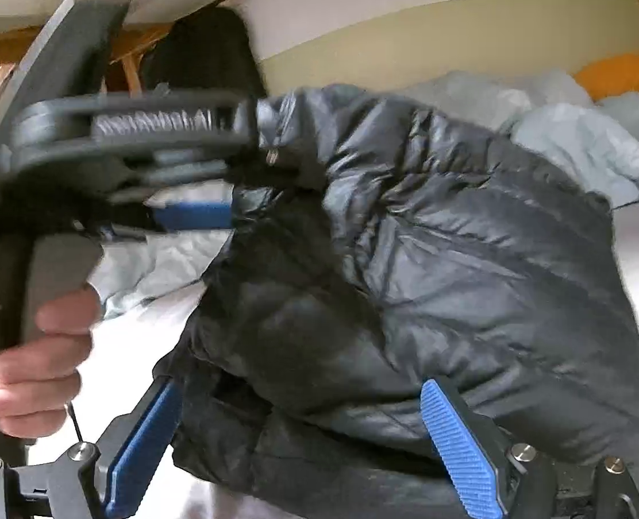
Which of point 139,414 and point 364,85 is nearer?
point 139,414

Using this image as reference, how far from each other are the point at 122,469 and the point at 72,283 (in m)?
0.077

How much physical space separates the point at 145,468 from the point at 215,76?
4.251ft

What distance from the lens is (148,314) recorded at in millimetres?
569

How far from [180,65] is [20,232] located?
1.311m

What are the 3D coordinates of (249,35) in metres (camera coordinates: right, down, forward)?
(-0.239, -0.811, 1.069)

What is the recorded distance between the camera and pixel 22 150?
0.067 m

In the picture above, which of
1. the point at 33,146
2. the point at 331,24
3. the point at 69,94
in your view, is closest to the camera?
the point at 33,146

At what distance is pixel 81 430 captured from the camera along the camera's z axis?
286 millimetres

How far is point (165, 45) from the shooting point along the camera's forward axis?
1.087 meters

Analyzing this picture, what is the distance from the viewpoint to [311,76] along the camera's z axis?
107.6cm

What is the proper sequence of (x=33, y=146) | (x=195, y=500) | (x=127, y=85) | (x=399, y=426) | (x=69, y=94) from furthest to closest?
(x=127, y=85), (x=195, y=500), (x=399, y=426), (x=69, y=94), (x=33, y=146)

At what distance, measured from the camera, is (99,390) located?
35.6 cm

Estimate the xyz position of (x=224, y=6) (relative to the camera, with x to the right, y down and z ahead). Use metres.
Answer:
(-0.322, -0.917, 0.999)

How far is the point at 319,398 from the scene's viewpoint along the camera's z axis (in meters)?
0.132

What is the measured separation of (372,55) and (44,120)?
3.733ft

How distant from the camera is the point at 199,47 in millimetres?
1060

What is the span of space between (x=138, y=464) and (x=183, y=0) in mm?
1290

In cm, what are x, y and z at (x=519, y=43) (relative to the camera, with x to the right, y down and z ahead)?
(63.0, -68.5, 82.3)

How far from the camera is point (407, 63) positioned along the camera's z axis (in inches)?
38.13

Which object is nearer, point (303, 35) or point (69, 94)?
point (69, 94)

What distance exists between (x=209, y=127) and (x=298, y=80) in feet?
3.764

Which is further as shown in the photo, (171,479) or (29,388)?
(171,479)
